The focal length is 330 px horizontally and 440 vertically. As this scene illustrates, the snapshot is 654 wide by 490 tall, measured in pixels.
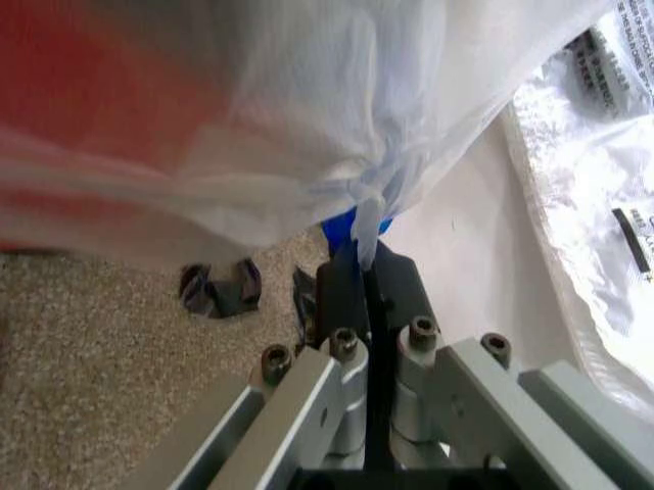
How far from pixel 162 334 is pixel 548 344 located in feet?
0.90

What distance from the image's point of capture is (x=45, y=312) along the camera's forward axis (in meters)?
0.17

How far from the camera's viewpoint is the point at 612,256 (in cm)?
17.4

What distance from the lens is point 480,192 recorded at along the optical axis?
288 millimetres

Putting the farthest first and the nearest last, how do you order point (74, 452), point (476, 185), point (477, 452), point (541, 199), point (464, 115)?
point (476, 185) → point (541, 199) → point (74, 452) → point (464, 115) → point (477, 452)

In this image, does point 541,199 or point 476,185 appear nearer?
point 541,199

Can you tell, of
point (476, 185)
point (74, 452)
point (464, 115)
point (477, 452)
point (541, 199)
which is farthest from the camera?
point (476, 185)

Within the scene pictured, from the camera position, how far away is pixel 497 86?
4.62 inches

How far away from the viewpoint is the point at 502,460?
6.3 centimetres

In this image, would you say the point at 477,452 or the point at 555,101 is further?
the point at 555,101

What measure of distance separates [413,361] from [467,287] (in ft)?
0.73

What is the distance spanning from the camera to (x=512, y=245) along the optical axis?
0.882ft

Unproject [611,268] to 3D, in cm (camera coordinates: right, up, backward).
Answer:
(15.0, -0.8, -17.1)

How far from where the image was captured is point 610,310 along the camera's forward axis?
164 millimetres

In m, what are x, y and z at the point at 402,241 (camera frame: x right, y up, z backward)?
(0.078, 0.005, -0.331)

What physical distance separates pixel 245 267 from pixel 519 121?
0.23 metres

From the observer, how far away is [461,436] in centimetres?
7.6

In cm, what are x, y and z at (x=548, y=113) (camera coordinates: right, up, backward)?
(16.5, 7.4, -24.1)

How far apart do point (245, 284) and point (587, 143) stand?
256 millimetres

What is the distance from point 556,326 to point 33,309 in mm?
333

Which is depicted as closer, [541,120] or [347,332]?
[347,332]

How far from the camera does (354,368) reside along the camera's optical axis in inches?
3.45

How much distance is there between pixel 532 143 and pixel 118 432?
30.8cm
